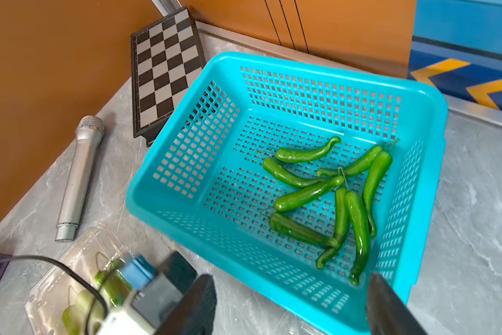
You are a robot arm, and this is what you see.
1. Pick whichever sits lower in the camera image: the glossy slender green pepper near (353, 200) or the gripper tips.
The gripper tips
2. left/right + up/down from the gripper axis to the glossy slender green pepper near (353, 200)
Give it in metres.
Right by 0.079 m, then down by 0.141 m
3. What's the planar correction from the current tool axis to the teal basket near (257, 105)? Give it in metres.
Left by 0.061 m, then down by 0.094 m
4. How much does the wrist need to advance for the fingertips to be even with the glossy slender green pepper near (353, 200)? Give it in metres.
Around 0.213 m
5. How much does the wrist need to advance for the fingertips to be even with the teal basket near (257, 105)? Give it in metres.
Around 0.402 m
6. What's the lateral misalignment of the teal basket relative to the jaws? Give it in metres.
Left by 0.061 m
